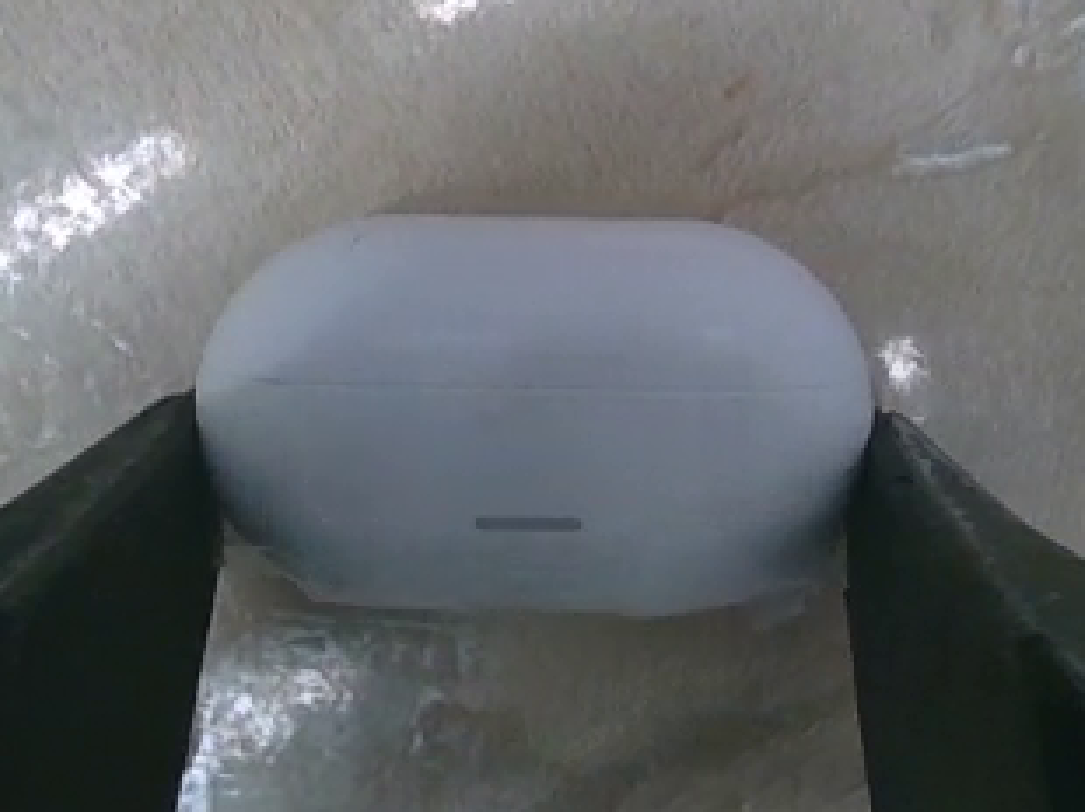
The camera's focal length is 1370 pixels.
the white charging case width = 3.7 cm.
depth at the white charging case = 12.4 cm.
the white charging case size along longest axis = 6.3 cm.
